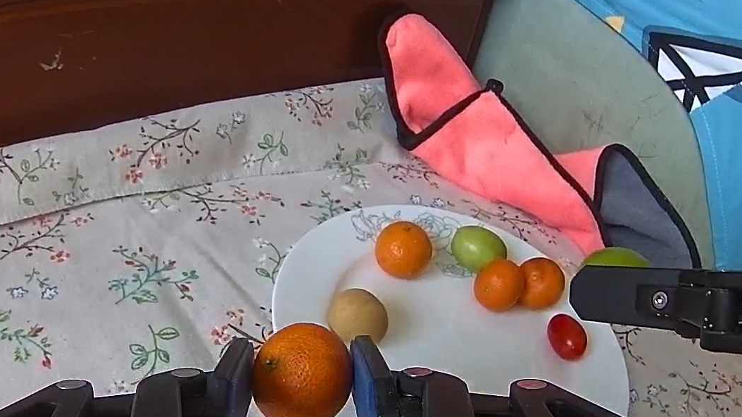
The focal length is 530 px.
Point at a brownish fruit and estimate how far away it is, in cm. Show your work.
Pixel: (356, 315)
Edges: (327, 316), (388, 316)
Size in pixels = 388 − 327 = 61 px
Real size ≈ 2.9 cm
Depth = focal length × real size / size in pixels = 530 × 2.9 / 61 = 25.2 cm
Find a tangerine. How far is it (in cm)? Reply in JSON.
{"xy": [301, 376], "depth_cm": 12.9}
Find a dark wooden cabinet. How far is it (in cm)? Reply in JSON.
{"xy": [199, 17], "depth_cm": 32.3}
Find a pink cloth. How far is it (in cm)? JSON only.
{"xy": [488, 152], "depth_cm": 40.7}
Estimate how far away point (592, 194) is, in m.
0.37
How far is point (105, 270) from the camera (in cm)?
27.2
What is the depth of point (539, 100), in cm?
44.1
